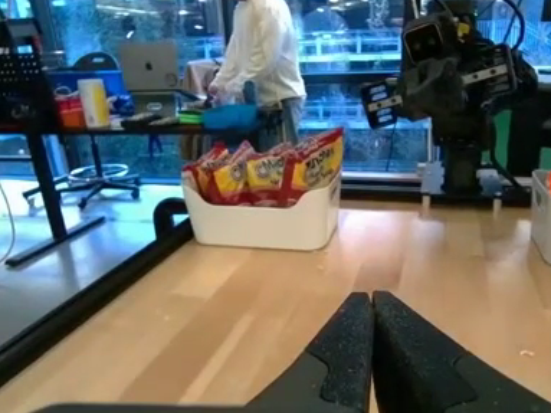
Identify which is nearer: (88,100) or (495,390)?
(495,390)

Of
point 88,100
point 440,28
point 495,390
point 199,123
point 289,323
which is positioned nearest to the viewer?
point 495,390

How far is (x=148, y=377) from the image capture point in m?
0.377

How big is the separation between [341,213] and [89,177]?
357.4 centimetres

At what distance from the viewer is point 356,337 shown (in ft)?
0.256

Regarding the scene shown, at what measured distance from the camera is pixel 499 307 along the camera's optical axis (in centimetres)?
42.8

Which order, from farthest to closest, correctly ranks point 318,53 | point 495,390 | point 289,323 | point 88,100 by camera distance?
point 318,53 → point 88,100 → point 289,323 → point 495,390

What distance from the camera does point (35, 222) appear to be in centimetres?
333.5

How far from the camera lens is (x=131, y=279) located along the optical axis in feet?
1.749

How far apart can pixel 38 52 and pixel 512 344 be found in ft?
7.910

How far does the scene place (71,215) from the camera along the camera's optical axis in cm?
342.0

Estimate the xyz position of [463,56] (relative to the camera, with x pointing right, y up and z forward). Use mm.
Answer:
(236, 187, 568)

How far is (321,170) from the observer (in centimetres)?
58.7

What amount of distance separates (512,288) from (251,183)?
1.075 feet

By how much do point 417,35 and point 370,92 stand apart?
8.9 cm

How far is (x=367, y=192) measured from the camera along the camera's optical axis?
2.520 ft

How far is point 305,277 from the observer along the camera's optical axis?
52.0 cm

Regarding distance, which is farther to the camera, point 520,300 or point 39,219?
point 39,219

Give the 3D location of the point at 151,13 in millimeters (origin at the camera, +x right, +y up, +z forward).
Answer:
(-898, 1421, 3611)

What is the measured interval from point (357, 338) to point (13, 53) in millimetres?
2566

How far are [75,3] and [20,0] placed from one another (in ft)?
1.428

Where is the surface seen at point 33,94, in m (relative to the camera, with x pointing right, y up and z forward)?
(-1.111, 0.518, 2.304)
